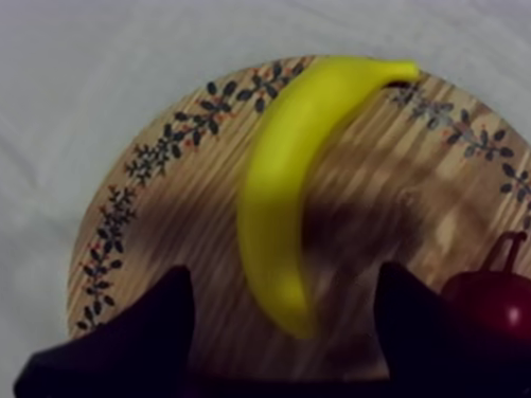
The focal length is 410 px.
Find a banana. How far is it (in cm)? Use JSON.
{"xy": [288, 159], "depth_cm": 19.6}
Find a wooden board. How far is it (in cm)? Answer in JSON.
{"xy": [390, 180], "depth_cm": 21.7}
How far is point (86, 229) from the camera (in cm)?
23.3
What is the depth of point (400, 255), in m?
0.217
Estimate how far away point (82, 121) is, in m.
0.250
